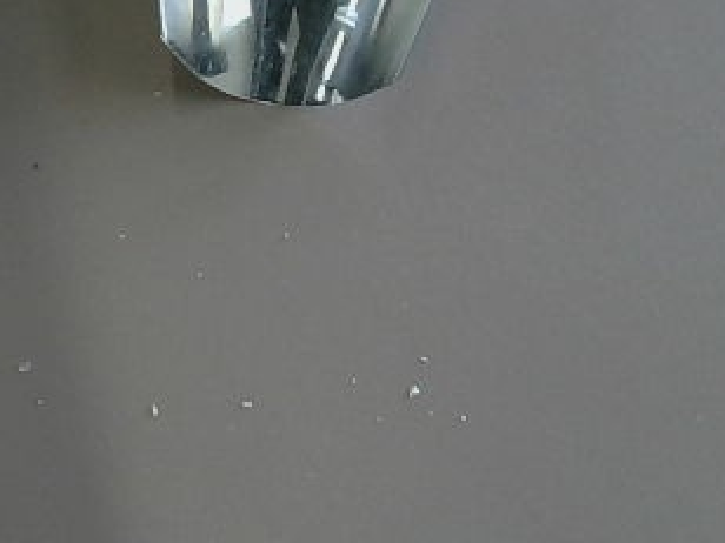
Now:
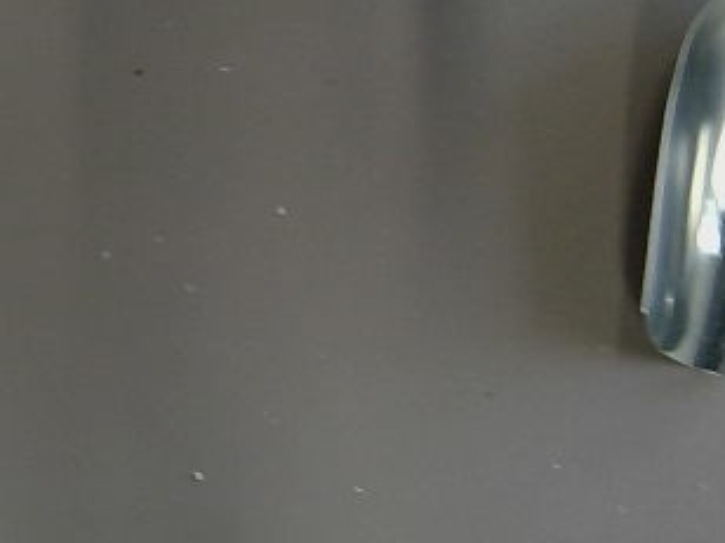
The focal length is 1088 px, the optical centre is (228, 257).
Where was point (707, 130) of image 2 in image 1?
out of view
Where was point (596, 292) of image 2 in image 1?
[138, 30]
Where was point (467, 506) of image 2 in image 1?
[29, 294]
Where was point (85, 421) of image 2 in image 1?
out of view
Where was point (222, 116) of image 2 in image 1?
out of view
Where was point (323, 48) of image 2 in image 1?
out of view
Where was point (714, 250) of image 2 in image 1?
out of view
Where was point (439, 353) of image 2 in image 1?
out of view
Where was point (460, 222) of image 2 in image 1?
out of view
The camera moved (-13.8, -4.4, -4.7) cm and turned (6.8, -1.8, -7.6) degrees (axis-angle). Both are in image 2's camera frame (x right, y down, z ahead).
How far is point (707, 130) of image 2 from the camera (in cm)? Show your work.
In image 1: out of view, so can't triangulate
Depth by eye ~ 35.2 cm
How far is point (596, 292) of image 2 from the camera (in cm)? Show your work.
In image 1: (138, 30)
Lens distortion: small
Without the rotation = (138, 30) rotated by (-6.8, 1.8, 7.6) degrees = (195, 155)
Disparity in x = 195 - 596 = -401 px
Pixels from centre = 195 - 228 = -33 px
Depth = (focal length * move right - pixels from centre * move ahead) / disparity = (1088 * (-13.8) - (-33) * (-4.7)) / (-401) = (-15014.4 - 155.1) / (-401) = -15169.5 / (-401) = 37.8 cm
